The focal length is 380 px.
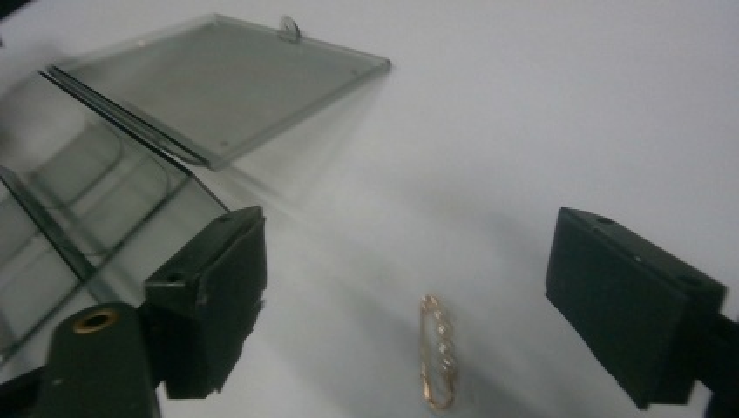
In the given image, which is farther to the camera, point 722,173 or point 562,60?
point 562,60

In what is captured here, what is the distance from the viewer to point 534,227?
148 millimetres

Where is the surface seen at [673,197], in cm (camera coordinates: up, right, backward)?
(0.4, 11.4, -14.0)

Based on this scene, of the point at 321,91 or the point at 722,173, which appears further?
the point at 321,91

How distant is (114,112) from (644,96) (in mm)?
251

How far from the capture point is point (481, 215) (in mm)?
156

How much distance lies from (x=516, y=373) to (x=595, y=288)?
0.186 feet

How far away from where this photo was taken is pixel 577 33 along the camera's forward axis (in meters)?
0.198

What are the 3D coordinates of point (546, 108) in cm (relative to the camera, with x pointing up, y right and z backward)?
(4.7, 8.3, -17.7)

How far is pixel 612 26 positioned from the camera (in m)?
0.194

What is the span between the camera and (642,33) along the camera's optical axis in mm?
187

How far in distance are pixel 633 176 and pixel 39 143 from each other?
37.0cm

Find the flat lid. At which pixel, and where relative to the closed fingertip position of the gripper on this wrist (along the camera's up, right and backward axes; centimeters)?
(225, 82), offset (9.2, -10.6, -14.4)

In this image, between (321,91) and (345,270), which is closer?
(345,270)

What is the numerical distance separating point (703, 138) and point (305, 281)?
0.560ft

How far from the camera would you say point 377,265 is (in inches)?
6.14

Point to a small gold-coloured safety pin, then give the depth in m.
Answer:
(436, 354), 0.133 m

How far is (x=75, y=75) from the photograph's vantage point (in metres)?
0.320

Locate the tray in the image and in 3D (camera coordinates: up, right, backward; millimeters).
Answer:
[79,227], at (-11, -165, -214)

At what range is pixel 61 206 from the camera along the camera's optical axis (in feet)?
0.749
